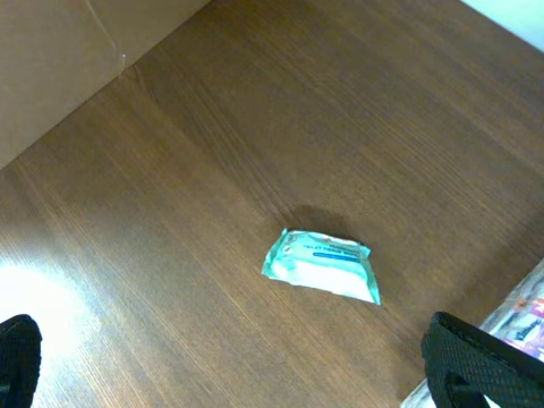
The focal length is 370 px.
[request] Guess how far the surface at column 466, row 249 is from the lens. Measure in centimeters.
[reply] 44.2 cm
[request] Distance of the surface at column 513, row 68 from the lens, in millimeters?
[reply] 511 mm
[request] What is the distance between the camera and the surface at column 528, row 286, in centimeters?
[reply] 40.6 cm
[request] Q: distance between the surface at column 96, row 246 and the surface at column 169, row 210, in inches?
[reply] 4.1 in
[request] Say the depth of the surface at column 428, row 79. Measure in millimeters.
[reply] 510 mm
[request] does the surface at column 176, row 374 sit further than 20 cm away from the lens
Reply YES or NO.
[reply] YES
